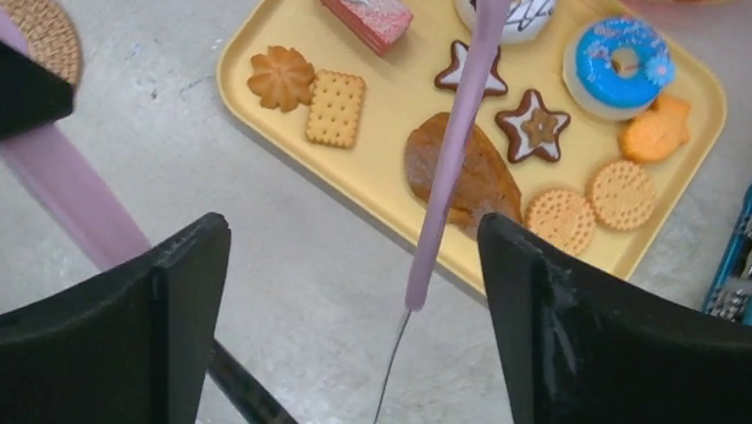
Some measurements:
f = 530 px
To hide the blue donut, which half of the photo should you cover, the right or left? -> right
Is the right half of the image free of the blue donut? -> no
